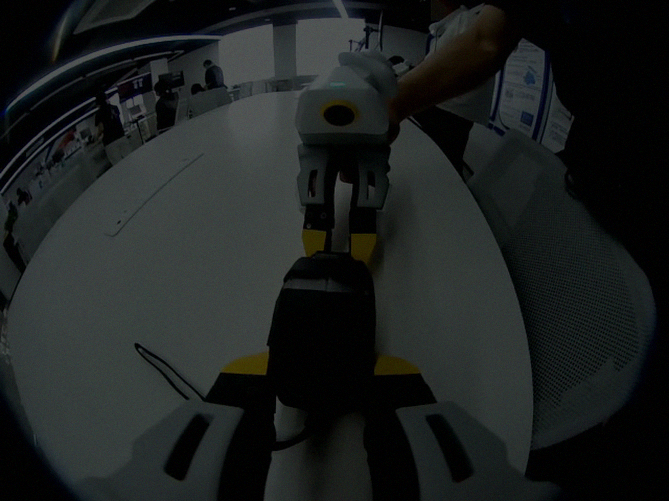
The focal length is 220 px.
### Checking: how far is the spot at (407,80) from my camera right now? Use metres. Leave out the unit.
0.223

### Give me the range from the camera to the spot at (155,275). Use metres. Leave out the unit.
0.189

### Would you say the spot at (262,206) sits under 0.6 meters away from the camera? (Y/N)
Y

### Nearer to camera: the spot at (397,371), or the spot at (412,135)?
spot at (397,371)

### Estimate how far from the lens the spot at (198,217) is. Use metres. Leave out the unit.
0.257

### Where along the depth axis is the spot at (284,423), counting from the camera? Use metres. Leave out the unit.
0.112

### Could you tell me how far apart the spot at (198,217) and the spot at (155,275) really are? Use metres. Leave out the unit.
0.100

